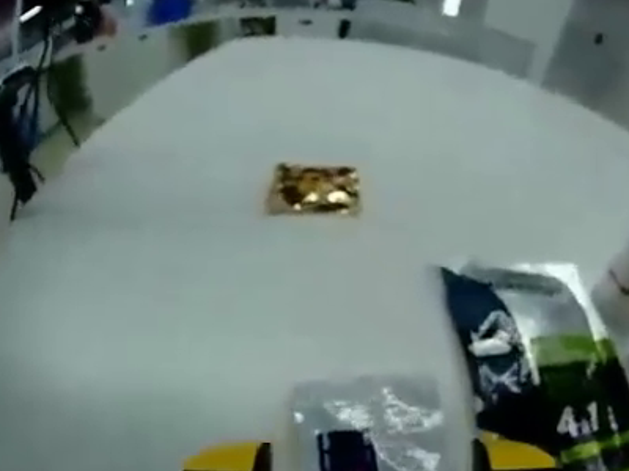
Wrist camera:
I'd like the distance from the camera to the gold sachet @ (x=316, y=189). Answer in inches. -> 9.5 inches or so.
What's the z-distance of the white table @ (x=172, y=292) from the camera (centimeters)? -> 16.9 centimeters from the camera.
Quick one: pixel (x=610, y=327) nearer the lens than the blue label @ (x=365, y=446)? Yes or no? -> No
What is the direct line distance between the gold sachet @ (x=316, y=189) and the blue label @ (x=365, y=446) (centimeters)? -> It comes to 17.4 centimeters.
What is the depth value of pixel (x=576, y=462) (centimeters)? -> It's about 9.3 centimeters away.
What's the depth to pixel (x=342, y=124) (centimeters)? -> Estimated at 33.4 centimeters.
